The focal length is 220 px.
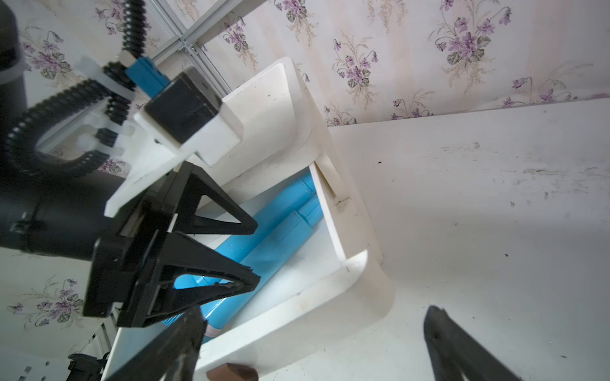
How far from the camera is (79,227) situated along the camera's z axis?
0.133m

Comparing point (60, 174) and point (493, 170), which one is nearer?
point (60, 174)

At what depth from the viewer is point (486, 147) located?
396mm

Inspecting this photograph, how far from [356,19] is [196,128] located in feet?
1.684

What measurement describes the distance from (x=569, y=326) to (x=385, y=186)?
29.1cm

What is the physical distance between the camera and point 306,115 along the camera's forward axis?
234 mm

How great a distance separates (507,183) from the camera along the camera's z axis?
34.0 centimetres

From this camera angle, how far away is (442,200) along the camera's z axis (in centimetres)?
37.6

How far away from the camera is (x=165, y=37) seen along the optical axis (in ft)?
2.369

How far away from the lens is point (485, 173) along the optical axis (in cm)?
36.7

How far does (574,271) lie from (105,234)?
43.8 cm

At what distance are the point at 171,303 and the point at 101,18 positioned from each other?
2.713ft

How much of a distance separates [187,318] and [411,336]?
0.986 ft

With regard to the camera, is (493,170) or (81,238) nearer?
(81,238)

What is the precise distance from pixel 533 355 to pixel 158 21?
1065 millimetres

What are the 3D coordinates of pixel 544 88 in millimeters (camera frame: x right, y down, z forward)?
(462, -183, 417)

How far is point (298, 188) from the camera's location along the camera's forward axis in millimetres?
279

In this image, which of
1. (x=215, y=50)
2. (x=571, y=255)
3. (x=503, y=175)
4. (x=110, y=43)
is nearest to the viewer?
(x=571, y=255)

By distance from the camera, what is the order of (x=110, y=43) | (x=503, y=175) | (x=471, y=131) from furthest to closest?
(x=110, y=43) → (x=471, y=131) → (x=503, y=175)

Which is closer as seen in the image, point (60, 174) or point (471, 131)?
point (60, 174)

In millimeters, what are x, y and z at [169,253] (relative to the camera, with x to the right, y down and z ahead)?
(-83, 37, 139)

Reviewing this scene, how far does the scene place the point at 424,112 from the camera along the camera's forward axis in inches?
21.93

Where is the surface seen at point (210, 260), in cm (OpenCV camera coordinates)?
(-6.6, 4.6, 15.8)
